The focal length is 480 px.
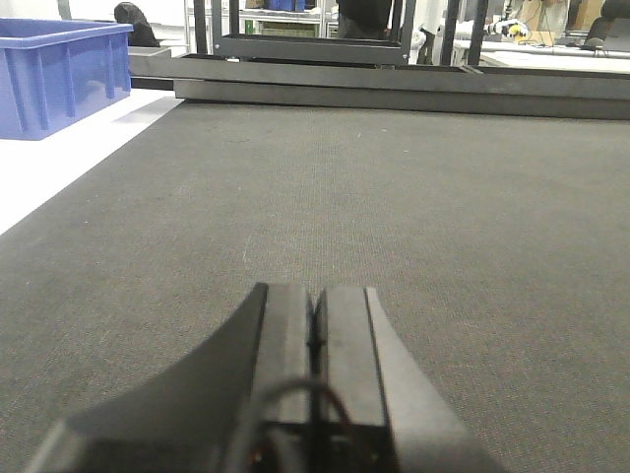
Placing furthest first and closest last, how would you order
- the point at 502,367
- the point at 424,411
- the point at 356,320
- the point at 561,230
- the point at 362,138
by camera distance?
the point at 362,138, the point at 561,230, the point at 502,367, the point at 356,320, the point at 424,411

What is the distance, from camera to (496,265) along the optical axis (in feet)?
1.427

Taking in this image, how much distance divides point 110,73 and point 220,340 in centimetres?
96.1

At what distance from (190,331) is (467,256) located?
0.846 ft

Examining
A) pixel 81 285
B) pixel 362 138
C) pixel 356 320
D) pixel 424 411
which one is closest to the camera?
pixel 424 411

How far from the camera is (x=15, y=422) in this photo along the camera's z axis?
257mm

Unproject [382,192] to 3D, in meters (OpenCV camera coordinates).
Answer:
(0.097, -0.027, 0.592)

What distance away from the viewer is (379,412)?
2.91 inches

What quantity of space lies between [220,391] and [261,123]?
0.818 meters

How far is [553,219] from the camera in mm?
538

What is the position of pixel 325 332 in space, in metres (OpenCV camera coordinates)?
(0.004, 0.023, 0.095)

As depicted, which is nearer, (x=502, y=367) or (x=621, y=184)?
(x=502, y=367)

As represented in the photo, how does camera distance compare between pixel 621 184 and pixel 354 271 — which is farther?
pixel 621 184

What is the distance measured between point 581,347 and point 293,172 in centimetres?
39.9

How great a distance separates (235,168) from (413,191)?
23.4 centimetres

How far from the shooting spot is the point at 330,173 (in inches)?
25.42

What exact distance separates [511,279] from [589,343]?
8.7cm

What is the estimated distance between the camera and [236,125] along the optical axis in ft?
2.781

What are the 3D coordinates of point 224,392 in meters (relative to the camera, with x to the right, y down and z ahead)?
(-0.011, 0.026, 0.072)

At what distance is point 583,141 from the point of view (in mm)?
841

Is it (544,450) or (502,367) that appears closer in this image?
(544,450)

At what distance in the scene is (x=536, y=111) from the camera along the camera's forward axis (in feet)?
3.268

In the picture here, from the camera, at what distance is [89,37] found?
863 mm
